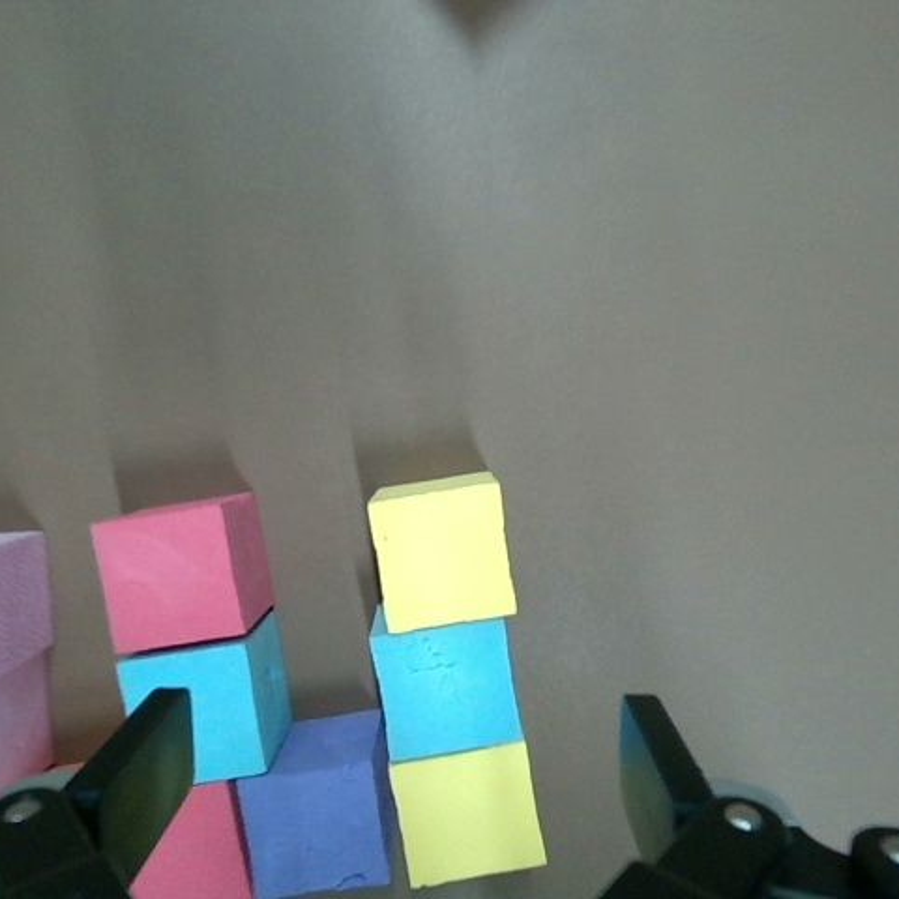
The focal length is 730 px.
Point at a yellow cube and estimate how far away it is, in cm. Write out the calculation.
Pixel: (467, 804)
Endpoints: (401, 826), (534, 802)
Span in the image = √((534 - 401)² + (826 - 802)²) = 135 px
Real span ≈ 6.0 cm
Depth = focal length · real span / span in the image = 730 · 6.0 / 135 = 32.4 cm
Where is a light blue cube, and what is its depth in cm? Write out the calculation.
Pixel: (236, 684)
Endpoints: (195, 646), (235, 777)
Span in the image = √((235 - 195)² + (777 - 646)²) = 137 px
Real span ≈ 6.2 cm
Depth = focal length · real span / span in the image = 730 · 6.2 / 137 = 33.0 cm
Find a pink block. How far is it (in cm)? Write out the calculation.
Pixel: (182, 570)
Endpoints: (103, 590), (266, 558)
Span in the image = √((266 - 103)² + (590 - 558)²) = 166 px
Real span ≈ 7.6 cm
Depth = focal length · real span / span in the image = 730 · 7.6 / 166 = 33.4 cm
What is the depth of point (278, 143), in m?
0.367
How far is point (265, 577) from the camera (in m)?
0.369
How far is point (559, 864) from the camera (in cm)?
39.0
